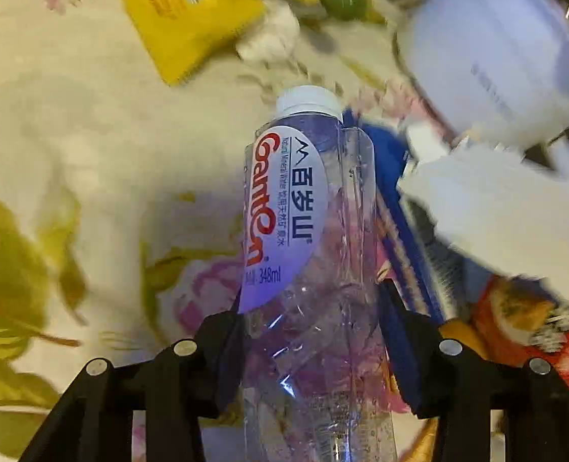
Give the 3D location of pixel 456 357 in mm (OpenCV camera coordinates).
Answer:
(45, 35, 69)

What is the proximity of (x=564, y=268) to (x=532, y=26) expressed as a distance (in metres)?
0.213

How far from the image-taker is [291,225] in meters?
0.102

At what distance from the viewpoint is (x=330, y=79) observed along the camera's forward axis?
23.0 centimetres

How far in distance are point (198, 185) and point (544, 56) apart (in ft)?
0.951

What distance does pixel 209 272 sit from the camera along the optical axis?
147 mm

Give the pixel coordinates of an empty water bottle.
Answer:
(312, 283)

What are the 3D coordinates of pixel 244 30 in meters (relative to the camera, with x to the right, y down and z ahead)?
(-0.031, -0.134, 0.178)

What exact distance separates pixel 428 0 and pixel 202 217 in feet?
1.085

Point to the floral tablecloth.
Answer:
(47, 106)

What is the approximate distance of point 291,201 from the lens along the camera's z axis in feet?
0.337

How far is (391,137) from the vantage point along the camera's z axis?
19.5cm

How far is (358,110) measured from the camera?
0.763ft

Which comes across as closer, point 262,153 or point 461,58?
point 262,153

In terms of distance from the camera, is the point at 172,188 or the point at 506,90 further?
the point at 506,90

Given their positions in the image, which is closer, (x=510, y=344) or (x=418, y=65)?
(x=510, y=344)

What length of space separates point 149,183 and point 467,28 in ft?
0.953

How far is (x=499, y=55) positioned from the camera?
0.192 meters

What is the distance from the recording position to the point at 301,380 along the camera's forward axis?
0.087m
